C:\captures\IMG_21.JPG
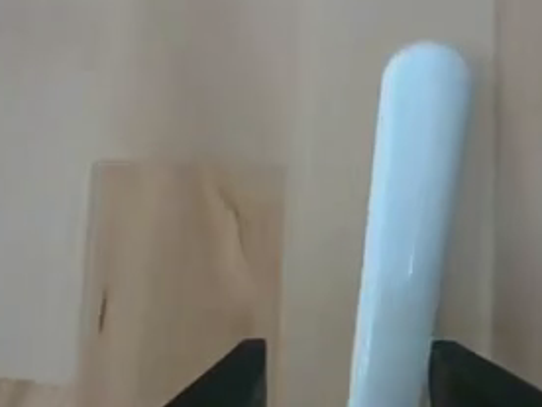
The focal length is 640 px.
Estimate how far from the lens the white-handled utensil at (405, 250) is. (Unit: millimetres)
~129 mm
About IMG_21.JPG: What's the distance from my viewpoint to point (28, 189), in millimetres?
~145 mm
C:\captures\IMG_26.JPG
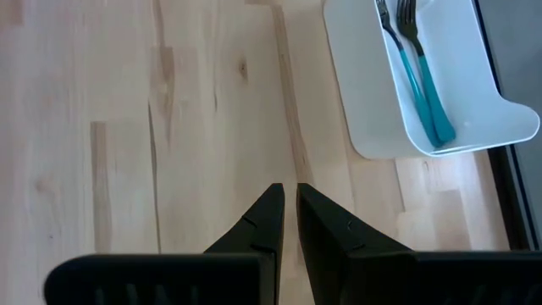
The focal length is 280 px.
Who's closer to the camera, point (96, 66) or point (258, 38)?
point (96, 66)
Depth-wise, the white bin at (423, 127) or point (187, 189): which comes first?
point (187, 189)
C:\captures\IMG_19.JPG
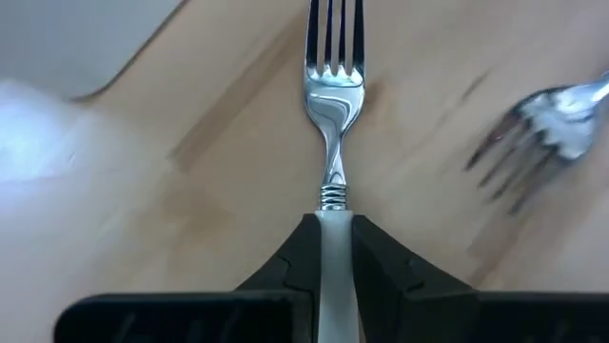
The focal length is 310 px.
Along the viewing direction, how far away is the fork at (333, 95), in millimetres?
~115 mm
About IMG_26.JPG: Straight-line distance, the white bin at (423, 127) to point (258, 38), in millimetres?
~195 mm
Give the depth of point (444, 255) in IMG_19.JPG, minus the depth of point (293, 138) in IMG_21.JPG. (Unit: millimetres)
-35 mm
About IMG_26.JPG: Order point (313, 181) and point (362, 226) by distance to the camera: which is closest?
point (362, 226)
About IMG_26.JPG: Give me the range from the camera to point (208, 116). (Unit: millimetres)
~240 mm
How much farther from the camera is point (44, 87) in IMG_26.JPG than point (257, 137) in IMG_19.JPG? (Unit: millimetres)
91 mm
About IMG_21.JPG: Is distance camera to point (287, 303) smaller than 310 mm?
yes
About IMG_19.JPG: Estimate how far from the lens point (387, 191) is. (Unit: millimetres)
~111 mm
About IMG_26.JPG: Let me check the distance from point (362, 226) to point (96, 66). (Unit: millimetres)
~241 mm
